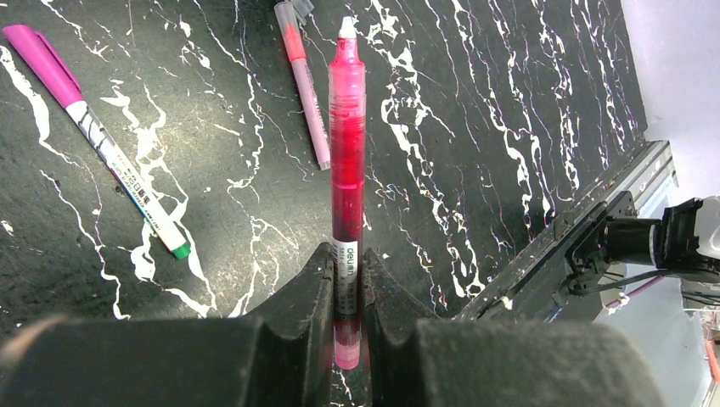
quick check: the spot at pixel (610, 280) or the spot at pixel (441, 374) closer to cam? the spot at pixel (441, 374)
Looking at this photo, is the spot at pixel (225, 54) farther from the camera than the spot at pixel (18, 116)? yes
Please tell me the depth of the spot at pixel (191, 293) as seen from the camera. 22.8 cm
